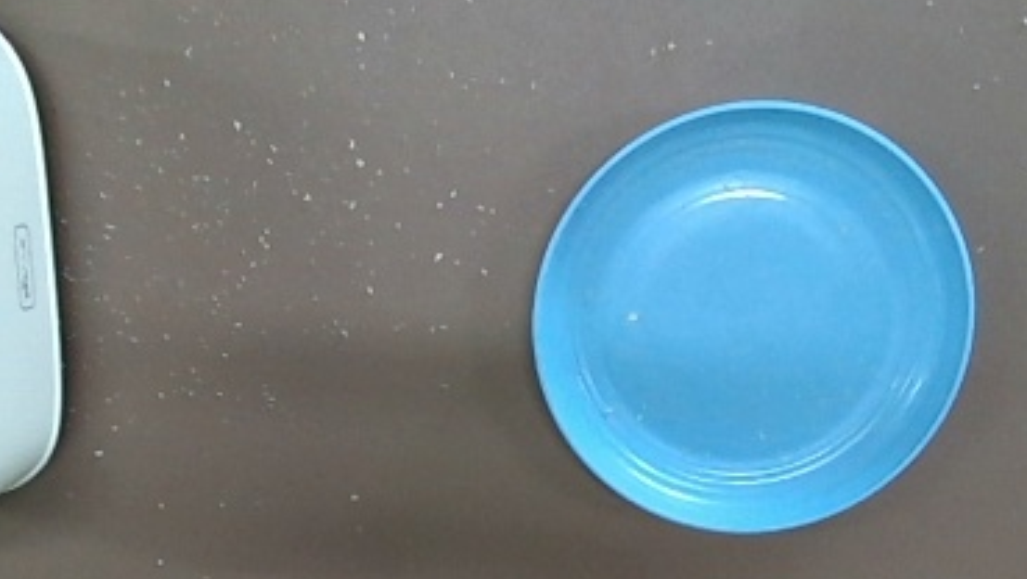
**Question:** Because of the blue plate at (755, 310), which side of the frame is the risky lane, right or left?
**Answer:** right

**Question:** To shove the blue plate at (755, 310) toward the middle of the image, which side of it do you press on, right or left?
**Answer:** right

